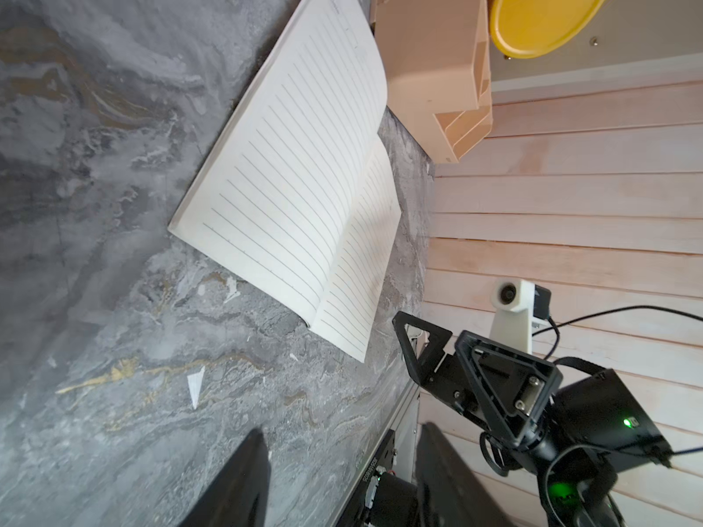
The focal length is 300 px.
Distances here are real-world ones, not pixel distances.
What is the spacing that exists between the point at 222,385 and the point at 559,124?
64.0 centimetres

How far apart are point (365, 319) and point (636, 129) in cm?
53.4

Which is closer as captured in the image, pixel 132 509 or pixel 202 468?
pixel 132 509

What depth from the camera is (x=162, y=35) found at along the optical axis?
11.8 cm

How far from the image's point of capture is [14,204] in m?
0.085

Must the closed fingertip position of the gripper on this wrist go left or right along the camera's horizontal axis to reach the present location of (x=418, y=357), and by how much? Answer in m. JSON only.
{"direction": "right", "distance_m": 0.085}

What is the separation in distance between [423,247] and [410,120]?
263 mm

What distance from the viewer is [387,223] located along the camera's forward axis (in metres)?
0.376

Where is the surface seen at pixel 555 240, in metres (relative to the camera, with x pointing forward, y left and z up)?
(0.550, -0.371, 0.039)

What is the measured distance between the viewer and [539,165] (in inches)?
21.63

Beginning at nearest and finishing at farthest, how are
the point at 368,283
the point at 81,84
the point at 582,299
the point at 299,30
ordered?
the point at 81,84
the point at 299,30
the point at 368,283
the point at 582,299

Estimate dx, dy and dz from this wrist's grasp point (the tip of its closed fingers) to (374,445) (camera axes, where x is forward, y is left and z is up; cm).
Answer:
(33.5, -3.5, -19.8)

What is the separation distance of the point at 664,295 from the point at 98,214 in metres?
0.721

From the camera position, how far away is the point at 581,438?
0.275 meters

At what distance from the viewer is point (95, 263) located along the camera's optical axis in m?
0.104

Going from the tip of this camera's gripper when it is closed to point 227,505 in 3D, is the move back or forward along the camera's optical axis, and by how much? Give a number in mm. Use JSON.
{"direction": "back", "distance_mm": 33}

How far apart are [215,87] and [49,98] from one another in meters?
0.066

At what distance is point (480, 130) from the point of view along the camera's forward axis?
49.5cm

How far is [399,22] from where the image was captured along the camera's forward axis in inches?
10.17

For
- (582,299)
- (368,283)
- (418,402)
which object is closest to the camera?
(368,283)

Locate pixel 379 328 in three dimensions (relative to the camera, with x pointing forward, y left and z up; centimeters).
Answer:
(39.3, -3.6, -8.2)

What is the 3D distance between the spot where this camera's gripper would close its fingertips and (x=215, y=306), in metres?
0.096

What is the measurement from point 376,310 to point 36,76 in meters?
0.335

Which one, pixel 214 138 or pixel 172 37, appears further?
pixel 214 138

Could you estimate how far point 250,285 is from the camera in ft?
0.577

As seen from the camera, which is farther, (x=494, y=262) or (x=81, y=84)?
(x=494, y=262)

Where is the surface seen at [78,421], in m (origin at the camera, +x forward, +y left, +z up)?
(0.103, 0.099, -0.054)
